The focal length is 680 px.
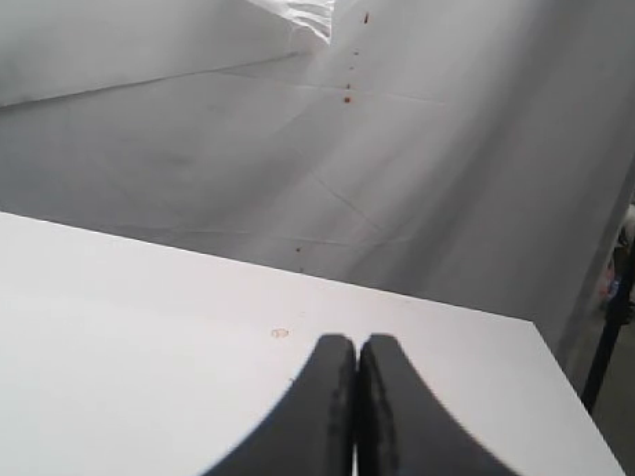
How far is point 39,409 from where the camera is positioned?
453 millimetres

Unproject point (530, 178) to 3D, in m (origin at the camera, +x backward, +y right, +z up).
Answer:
(-1.073, 0.341, 0.095)

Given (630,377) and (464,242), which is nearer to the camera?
(464,242)

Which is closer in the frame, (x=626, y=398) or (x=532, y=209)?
(x=532, y=209)

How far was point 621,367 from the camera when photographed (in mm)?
2186

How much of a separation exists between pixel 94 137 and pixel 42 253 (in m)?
0.341

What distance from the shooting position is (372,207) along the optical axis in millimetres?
1073

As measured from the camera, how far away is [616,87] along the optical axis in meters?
1.020

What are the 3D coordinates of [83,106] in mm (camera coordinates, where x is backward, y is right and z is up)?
(-928, -312, 176)

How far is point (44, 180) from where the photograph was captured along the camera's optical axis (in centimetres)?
96.2

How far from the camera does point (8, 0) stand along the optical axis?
0.856 meters

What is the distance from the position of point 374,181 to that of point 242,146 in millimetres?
213

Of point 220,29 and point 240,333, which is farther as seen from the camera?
point 220,29

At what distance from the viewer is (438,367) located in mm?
622

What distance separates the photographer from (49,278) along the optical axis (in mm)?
608

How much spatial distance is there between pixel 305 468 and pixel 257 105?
3.046ft

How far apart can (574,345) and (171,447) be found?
0.934m

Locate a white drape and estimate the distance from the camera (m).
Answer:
[116,91], 0.928 m
